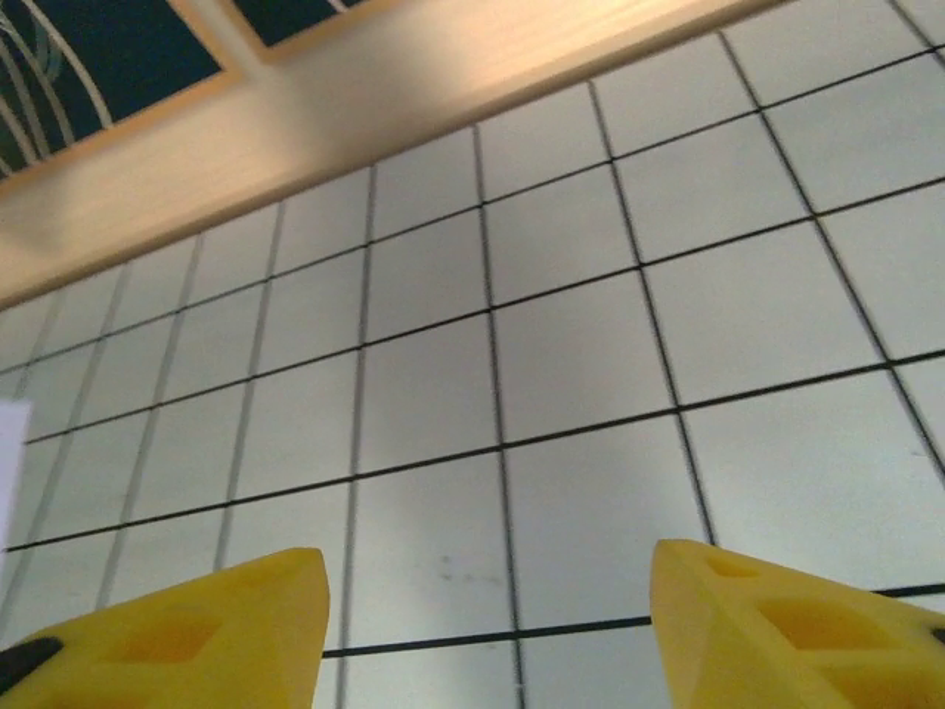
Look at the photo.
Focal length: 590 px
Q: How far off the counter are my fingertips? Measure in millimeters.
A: The drop is 208 mm.
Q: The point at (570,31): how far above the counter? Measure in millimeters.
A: It's 27 mm up.
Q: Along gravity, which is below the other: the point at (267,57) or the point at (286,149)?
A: The point at (286,149) is lower.
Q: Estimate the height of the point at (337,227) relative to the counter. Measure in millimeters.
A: It's 0 mm up.
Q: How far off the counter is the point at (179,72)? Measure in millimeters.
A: Its height is 126 mm.
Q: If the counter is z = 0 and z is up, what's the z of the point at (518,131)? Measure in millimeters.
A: It's 0 mm up.
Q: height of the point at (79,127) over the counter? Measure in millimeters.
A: Its height is 122 mm.
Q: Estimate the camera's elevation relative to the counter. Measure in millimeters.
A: It's 299 mm up.
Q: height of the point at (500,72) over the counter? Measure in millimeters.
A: It's 19 mm up.
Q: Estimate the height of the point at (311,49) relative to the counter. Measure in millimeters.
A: It's 97 mm up.
